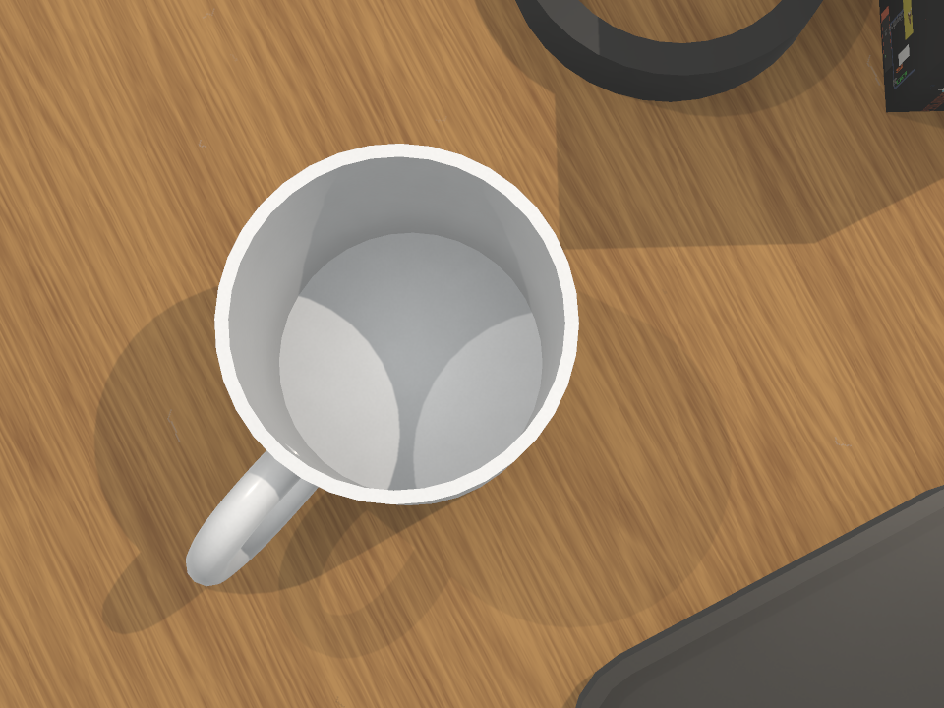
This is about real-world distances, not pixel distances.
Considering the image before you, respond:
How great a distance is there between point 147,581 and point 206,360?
63 mm

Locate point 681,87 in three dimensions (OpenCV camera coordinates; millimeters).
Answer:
(59, -74, 373)

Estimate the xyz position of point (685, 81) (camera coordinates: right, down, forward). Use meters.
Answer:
(0.059, -0.075, 0.368)

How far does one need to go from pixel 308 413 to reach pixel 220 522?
77 millimetres

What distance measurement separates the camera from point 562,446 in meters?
0.375

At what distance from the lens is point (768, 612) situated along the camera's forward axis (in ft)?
1.206

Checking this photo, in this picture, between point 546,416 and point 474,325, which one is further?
point 474,325

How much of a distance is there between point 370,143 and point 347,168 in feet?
0.288

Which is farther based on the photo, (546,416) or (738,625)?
(738,625)

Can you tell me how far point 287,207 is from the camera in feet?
0.989

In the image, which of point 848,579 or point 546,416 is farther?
point 848,579

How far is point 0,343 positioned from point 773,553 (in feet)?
0.736

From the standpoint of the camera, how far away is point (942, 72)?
351 millimetres

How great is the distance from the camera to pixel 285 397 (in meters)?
0.372

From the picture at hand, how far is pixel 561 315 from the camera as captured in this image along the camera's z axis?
29.9cm

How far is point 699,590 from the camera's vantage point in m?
0.371

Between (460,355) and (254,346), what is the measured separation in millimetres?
68

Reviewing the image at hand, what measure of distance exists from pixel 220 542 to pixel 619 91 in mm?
176

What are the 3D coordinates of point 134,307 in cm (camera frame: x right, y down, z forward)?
(-9.6, -1.3, 37.9)

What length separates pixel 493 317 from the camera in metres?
0.375

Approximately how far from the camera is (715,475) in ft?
1.230
